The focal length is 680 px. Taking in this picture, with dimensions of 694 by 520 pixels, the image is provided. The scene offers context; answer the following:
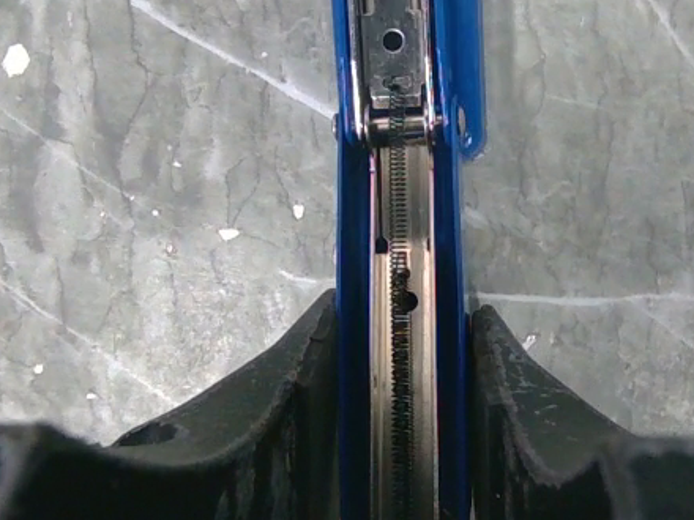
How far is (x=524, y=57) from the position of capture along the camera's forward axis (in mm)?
151

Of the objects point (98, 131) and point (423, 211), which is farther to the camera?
point (98, 131)

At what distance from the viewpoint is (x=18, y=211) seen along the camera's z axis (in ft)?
0.586

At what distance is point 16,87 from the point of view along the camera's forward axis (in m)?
0.177

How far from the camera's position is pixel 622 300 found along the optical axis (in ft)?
0.488

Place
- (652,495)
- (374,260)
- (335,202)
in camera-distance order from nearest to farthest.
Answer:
(652,495)
(374,260)
(335,202)

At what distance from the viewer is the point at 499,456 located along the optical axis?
3.3 centimetres

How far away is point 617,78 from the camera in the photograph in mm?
147

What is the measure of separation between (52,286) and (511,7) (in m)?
0.129

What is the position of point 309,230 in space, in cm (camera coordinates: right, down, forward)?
(-0.8, -0.7, 16.3)

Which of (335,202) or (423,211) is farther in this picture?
(335,202)

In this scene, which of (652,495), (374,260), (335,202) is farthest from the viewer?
(335,202)

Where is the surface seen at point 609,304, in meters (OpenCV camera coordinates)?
(0.060, 0.010, 0.149)

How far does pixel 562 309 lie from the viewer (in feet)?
0.498

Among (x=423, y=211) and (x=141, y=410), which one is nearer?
(x=423, y=211)

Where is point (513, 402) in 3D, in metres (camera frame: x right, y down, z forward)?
(0.023, 0.019, 0.090)

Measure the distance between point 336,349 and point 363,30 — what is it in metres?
0.064

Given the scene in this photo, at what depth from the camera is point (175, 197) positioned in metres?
0.170

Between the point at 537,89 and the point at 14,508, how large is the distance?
14.0cm

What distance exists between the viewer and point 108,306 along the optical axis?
175 mm

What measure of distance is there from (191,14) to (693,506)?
163 mm

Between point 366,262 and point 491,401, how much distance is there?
0.163 feet

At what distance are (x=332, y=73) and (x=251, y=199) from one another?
0.035m
